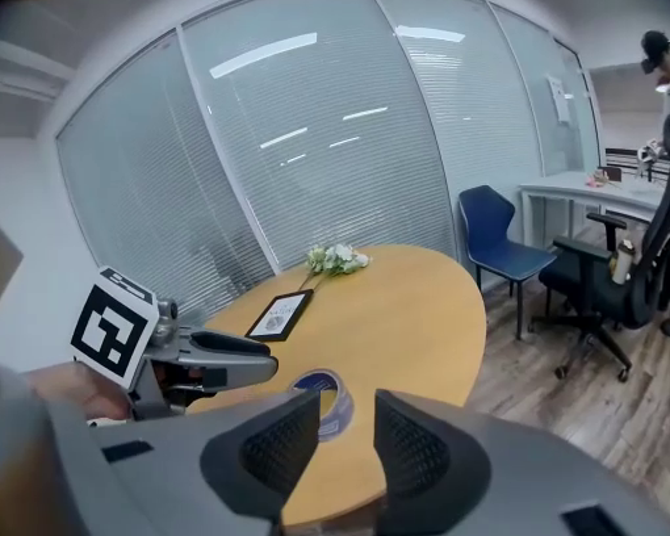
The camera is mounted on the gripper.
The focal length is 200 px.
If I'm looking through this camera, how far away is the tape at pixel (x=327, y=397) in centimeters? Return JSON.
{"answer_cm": 26.0}
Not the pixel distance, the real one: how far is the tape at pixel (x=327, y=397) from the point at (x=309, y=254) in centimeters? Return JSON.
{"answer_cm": 63.5}
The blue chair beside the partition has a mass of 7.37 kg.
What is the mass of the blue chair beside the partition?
The mass of the blue chair is 7.37 kg.
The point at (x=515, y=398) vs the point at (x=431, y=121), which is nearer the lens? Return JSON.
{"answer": "point at (x=515, y=398)"}
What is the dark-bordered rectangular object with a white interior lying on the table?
It appears to be a picture frame.
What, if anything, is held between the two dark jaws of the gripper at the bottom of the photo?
Nothing is held between the jaws, which are open.
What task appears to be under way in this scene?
Two grippers appear to be in position to handle the items lying on the round table.
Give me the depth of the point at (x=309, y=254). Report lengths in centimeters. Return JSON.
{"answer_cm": 83.4}
